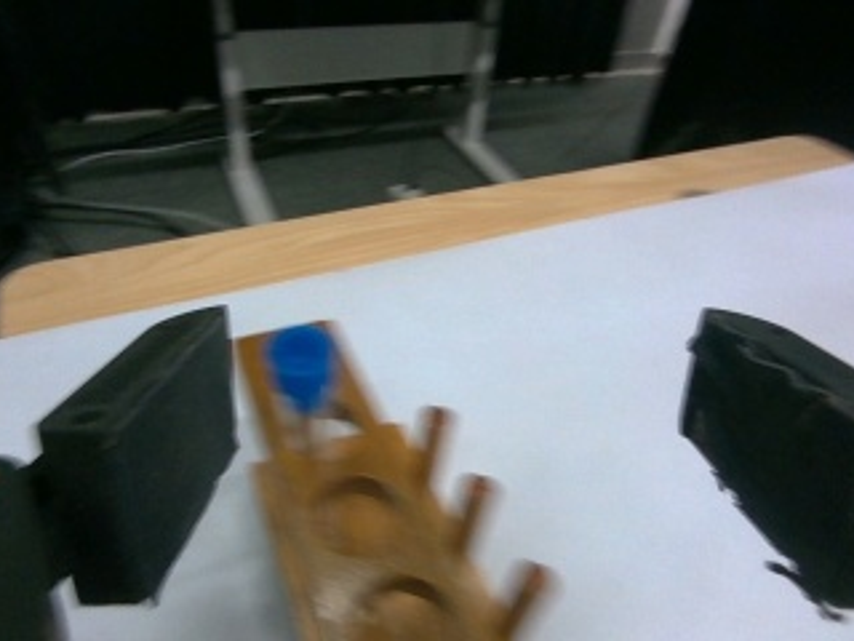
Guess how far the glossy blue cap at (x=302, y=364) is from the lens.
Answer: 0.141 meters
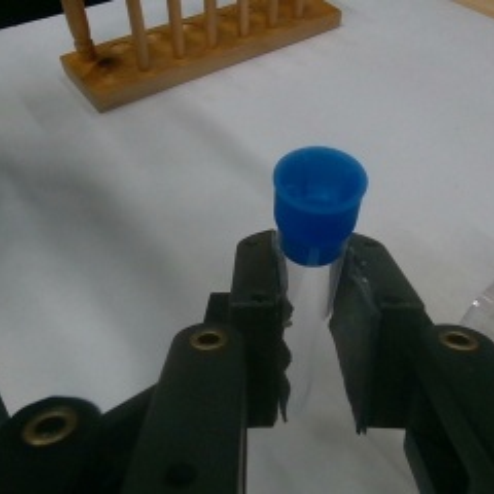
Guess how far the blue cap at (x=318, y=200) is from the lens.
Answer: 0.069 meters
